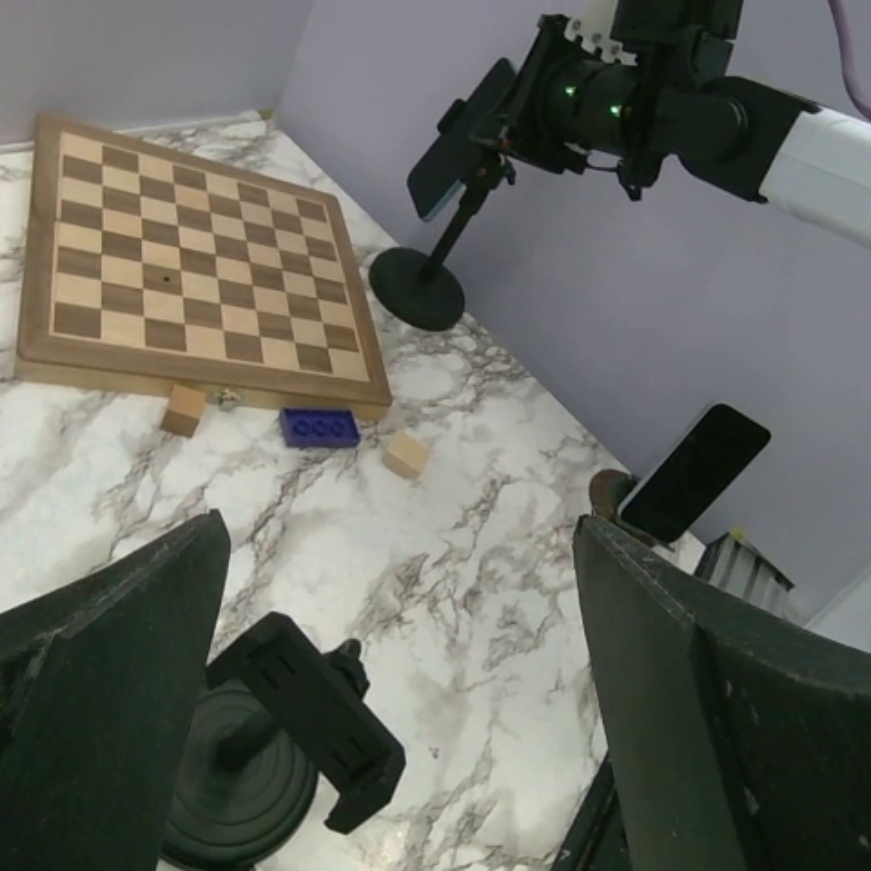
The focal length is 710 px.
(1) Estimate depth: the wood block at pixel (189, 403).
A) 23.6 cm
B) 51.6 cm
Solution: B
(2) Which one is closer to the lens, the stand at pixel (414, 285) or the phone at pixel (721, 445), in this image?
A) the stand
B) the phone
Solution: B
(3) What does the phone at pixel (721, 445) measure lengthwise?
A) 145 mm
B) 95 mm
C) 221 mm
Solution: A
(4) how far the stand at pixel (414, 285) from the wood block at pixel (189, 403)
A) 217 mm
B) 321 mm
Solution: B
